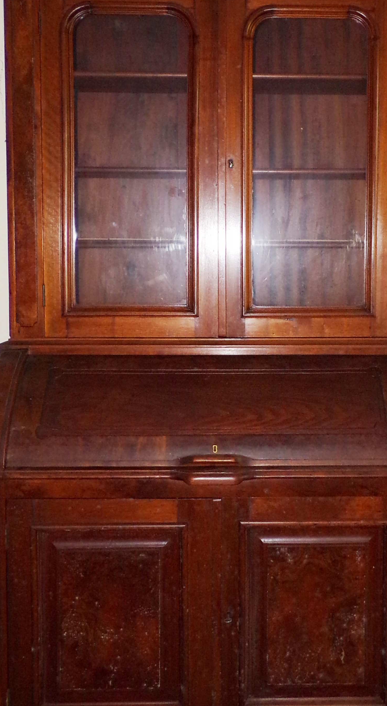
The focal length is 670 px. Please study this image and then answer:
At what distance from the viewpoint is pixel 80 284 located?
1.94 m

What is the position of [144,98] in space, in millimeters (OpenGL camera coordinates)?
(-143, 736, -1909)

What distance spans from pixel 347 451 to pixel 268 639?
0.54m

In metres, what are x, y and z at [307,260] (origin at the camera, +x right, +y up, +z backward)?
(0.33, 0.27, -1.94)

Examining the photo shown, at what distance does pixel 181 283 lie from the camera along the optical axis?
6.34ft

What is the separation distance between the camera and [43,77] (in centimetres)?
183

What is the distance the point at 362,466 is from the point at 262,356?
410 millimetres

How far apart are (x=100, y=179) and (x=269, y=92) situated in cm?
55

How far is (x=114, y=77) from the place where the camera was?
1.90 meters

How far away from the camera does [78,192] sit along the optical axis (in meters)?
1.92

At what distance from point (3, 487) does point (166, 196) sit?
0.90 meters

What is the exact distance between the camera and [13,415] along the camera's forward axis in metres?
1.79

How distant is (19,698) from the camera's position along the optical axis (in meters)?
1.81

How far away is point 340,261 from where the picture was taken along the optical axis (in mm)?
1937

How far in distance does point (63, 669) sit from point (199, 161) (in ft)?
4.61

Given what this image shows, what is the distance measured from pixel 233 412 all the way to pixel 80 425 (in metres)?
0.40

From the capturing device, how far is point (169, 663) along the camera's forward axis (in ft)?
5.96

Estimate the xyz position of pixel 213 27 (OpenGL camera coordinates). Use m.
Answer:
(0.05, 0.90, -1.82)
